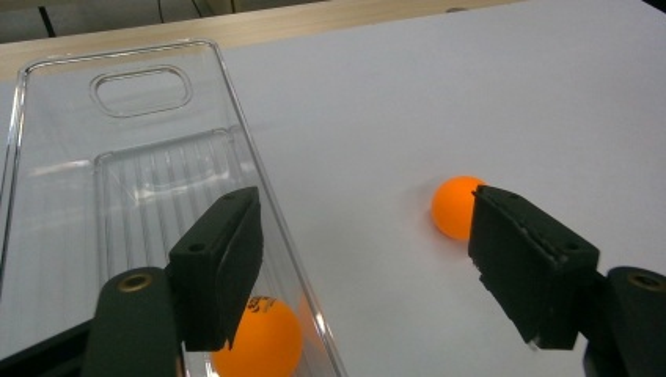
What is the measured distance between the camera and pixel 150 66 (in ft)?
0.68

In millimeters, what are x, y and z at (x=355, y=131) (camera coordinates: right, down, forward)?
(18, -47, 277)

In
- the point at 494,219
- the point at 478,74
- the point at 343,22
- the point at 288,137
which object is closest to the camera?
the point at 494,219

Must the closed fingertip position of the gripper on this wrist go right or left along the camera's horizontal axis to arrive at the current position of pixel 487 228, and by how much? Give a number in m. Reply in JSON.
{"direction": "right", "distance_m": 0.030}

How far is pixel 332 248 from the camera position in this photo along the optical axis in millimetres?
213

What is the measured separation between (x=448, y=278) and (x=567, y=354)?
73 mm

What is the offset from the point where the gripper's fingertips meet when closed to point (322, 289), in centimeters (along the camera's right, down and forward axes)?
(-1.6, 5.1, 8.4)

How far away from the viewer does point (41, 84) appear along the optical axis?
18.5 cm

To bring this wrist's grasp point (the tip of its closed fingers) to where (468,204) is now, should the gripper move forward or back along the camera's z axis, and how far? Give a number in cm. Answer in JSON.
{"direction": "forward", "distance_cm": 8.7}

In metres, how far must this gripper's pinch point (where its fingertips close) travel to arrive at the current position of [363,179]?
0.14

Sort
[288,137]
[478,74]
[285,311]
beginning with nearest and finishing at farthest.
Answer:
[285,311] → [288,137] → [478,74]

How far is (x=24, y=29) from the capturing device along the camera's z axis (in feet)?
4.54

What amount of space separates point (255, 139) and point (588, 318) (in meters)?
0.23

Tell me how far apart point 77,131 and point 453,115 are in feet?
0.94

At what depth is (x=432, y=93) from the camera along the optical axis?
31.3cm

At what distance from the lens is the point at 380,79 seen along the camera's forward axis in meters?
0.32

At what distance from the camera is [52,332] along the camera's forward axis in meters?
0.17

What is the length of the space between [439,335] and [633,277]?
0.14 meters

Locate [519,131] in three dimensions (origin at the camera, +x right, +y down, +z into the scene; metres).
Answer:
(0.160, -0.050, 0.293)

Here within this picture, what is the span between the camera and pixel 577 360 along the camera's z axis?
0.19m

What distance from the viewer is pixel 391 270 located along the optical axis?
0.683ft

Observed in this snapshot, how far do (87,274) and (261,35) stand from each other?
0.975 feet

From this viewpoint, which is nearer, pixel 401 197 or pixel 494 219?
pixel 494 219

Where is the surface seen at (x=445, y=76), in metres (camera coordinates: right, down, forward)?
(0.109, -0.109, 0.330)

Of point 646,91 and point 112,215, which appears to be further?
point 646,91

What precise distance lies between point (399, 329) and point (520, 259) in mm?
129

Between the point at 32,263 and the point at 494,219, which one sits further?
the point at 32,263
